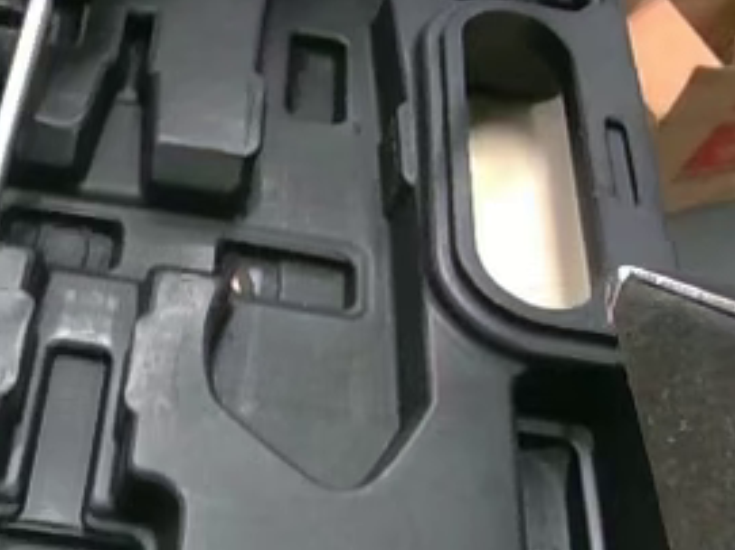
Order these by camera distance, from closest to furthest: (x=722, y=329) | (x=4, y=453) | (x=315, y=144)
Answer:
1. (x=722, y=329)
2. (x=4, y=453)
3. (x=315, y=144)

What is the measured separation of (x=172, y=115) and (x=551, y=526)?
11.4 cm

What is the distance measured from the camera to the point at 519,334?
0.697 ft

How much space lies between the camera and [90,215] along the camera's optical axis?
220 millimetres

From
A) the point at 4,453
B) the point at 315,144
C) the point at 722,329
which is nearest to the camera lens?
the point at 722,329

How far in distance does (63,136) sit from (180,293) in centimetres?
4.5

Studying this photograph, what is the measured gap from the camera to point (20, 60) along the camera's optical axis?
0.701 feet

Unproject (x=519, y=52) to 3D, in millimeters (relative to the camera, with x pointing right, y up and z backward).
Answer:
(36, 54, -275)

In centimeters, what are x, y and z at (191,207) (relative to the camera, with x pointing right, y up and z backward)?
(-3.8, 1.5, -22.6)

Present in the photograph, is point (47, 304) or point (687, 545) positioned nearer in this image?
point (687, 545)

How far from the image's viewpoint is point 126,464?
178mm

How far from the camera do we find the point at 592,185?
0.24 m

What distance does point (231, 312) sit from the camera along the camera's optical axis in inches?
8.43

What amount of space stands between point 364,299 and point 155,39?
0.08 metres

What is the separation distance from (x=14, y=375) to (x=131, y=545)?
0.04 m

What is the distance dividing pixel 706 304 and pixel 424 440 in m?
0.11

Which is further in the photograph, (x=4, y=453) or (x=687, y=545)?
(x=4, y=453)

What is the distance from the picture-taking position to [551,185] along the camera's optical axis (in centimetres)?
25.6

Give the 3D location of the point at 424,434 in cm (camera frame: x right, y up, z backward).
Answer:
(1.0, -2.9, -19.6)

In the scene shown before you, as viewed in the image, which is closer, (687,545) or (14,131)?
(687,545)

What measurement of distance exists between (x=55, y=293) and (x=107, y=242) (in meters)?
0.02

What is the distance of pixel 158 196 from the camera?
0.22 meters

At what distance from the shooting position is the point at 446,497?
0.19 meters
